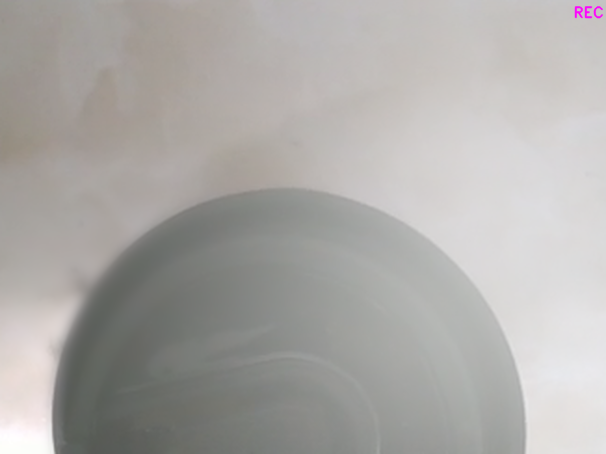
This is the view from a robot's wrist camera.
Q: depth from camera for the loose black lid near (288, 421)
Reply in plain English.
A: Close to 13 centimeters.
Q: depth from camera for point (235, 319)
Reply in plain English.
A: It's roughly 13 centimeters from the lens.
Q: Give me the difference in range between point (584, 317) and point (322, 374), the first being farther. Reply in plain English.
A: My estimate is 5 centimeters.
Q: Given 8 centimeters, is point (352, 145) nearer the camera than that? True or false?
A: False.
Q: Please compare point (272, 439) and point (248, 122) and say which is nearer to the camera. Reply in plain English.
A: I'd say point (272, 439).
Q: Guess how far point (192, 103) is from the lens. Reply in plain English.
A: That's 18 centimeters.
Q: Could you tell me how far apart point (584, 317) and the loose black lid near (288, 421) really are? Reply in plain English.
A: Roughly 9 centimeters.
